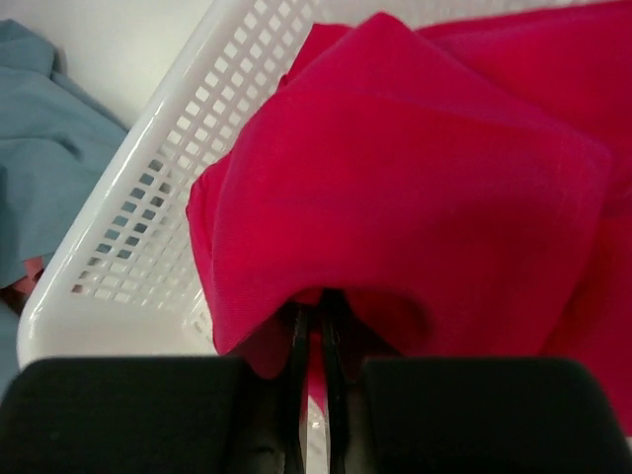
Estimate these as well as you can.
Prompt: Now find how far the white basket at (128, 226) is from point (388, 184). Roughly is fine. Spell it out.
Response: Eighteen centimetres.

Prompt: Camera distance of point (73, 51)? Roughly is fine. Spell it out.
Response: Forty-four centimetres.

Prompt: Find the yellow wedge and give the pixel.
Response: Yellow wedge not visible.

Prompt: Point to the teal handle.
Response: Not in view.

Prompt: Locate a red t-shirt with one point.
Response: (415, 167)

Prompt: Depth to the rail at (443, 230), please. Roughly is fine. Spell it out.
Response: Rail not visible.

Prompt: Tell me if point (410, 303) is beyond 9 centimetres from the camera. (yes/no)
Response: Yes.

